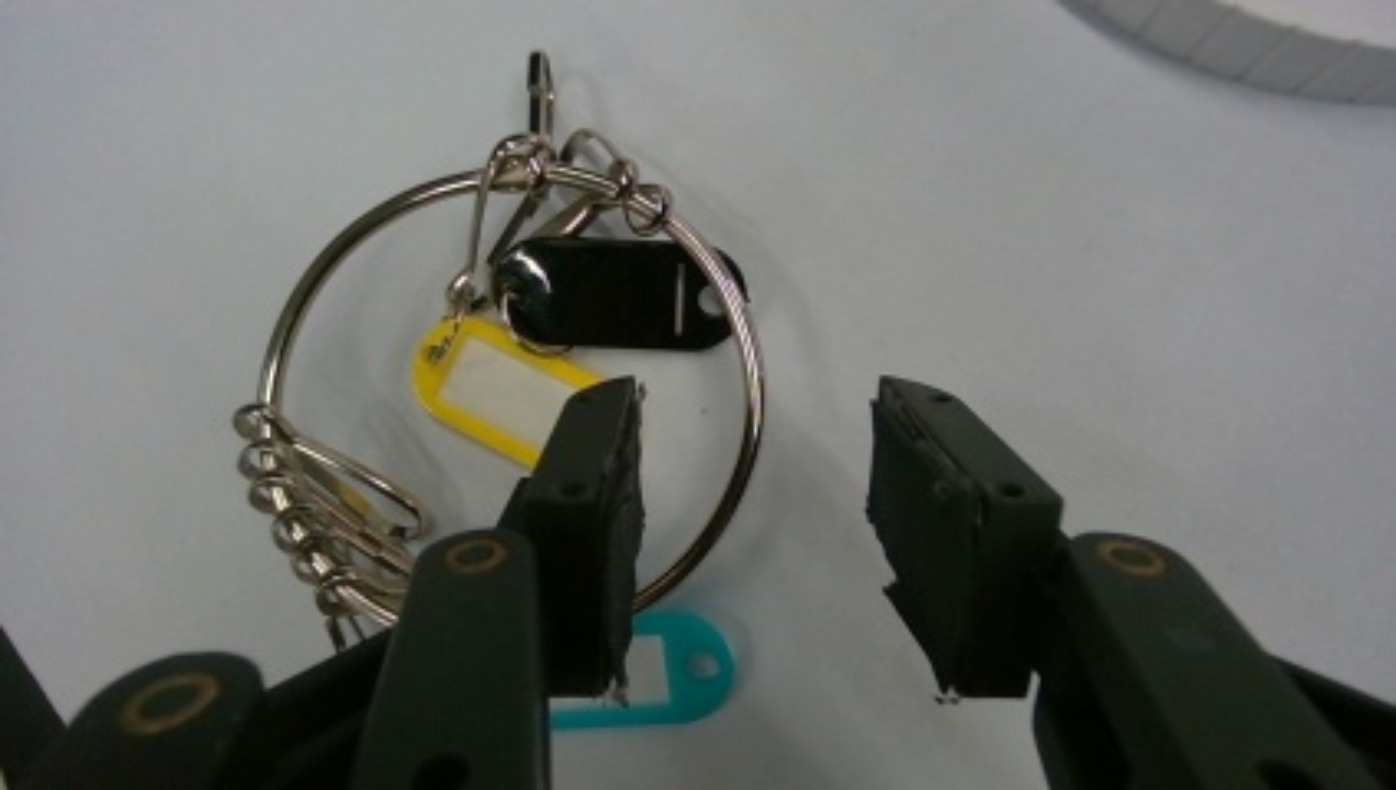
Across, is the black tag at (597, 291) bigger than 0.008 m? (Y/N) Y
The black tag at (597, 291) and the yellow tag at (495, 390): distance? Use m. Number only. 0.029
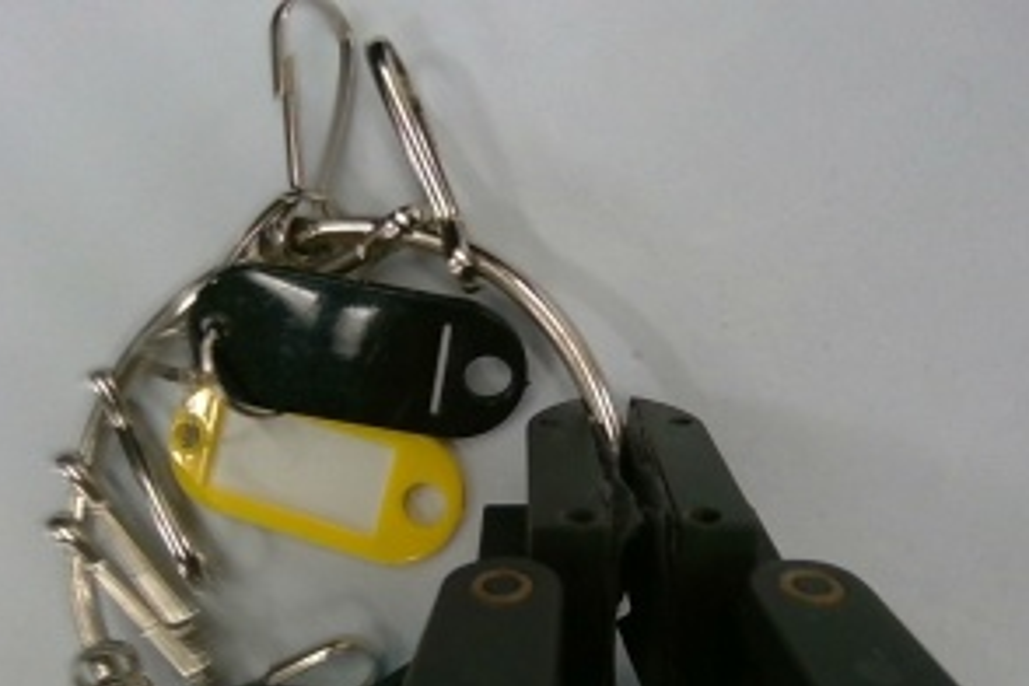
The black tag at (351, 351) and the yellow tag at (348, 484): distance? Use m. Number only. 0.023
